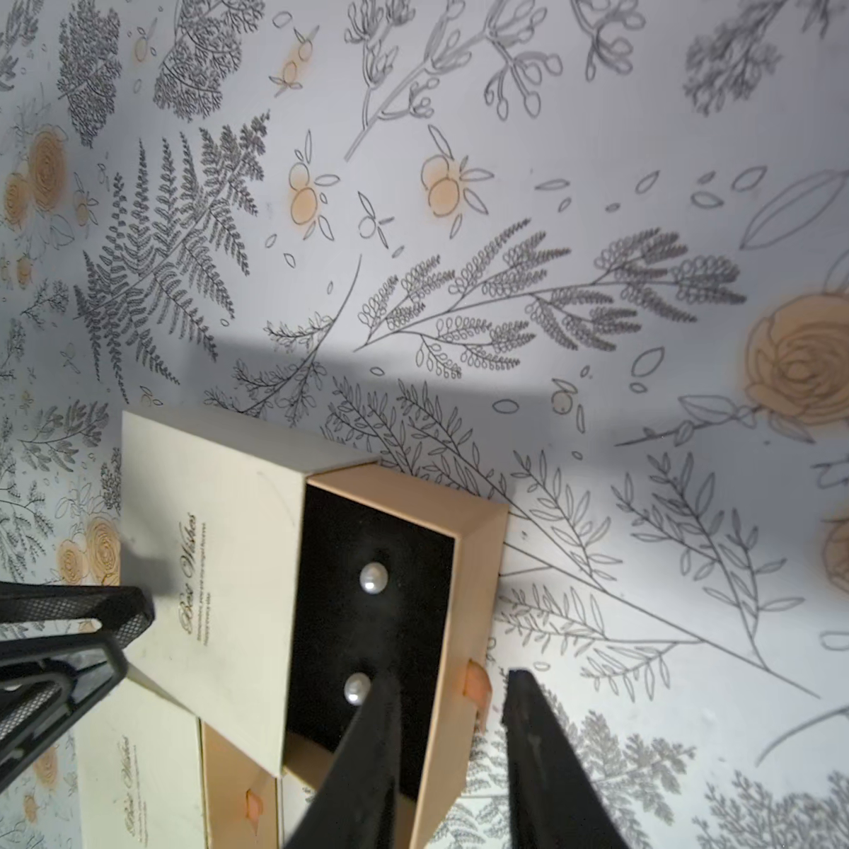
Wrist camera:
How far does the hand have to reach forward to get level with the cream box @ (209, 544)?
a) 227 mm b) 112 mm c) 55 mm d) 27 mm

c) 55 mm

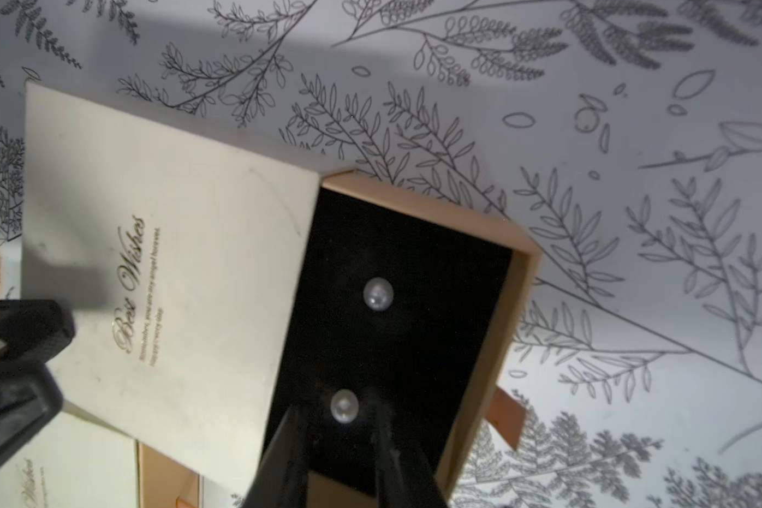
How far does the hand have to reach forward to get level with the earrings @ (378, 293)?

11 mm

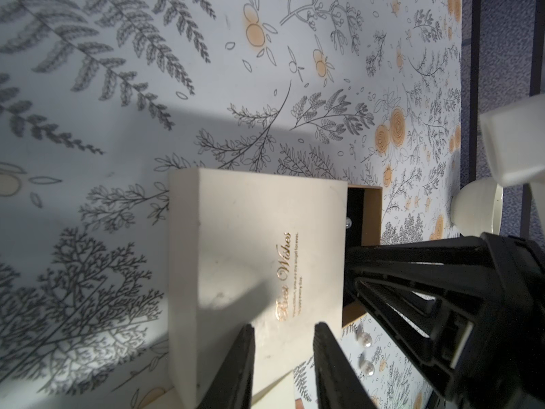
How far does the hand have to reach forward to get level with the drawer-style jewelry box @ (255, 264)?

12 mm

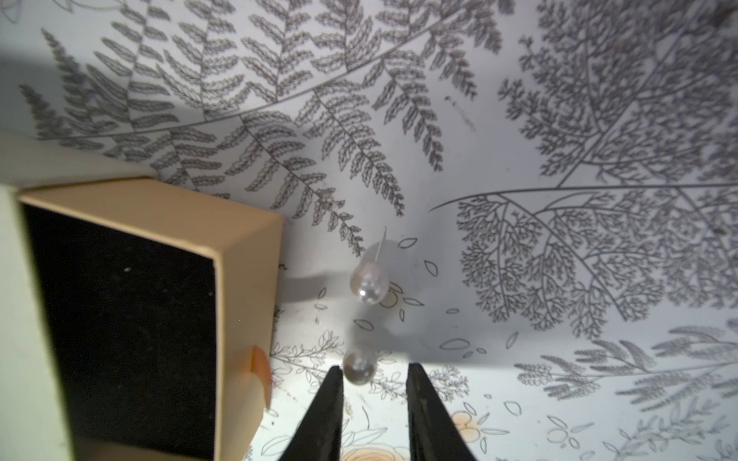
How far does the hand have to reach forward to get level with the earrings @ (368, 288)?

9 mm

